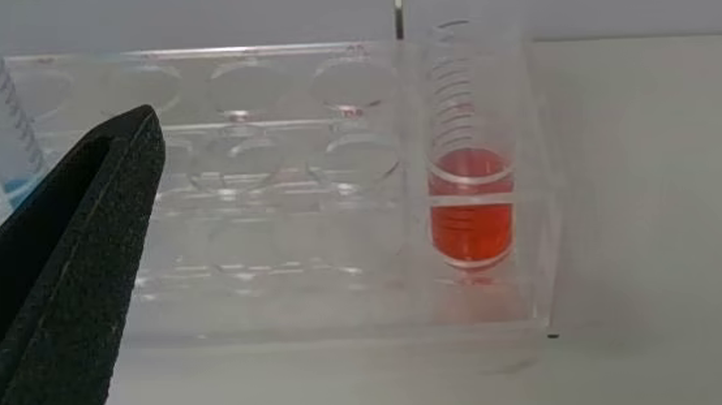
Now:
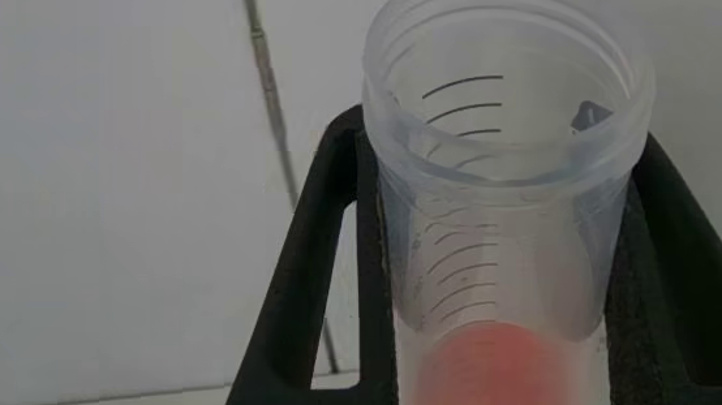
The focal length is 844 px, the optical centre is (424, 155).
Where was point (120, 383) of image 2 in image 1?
[184, 39]
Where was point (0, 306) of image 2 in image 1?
out of view
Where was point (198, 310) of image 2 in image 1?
out of view
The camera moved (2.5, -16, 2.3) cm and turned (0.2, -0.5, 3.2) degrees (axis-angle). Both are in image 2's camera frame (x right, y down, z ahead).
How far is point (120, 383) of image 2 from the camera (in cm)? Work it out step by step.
Match in image 1: (184, 39)
Lens distortion: small
With the camera's turn undone = (184, 39) rotated by (-0.2, 0.5, -3.2) degrees = (186, 56)
Shift in y = 56 - 383 = -327 px
Pixels from centre = 56 - 155 = -99 px
Depth = (focal length * move down - pixels from centre * move ahead) / shift = (844 * (-16) - (-99) * 2.3) / (-327) = (-13504 - (-227.7)) / (-327) = -13276.3 / (-327) = 40.6 cm
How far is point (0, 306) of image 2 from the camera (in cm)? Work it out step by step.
Match in image 1: out of view, so can't triangulate
Depth by eye ~ 36.3 cm
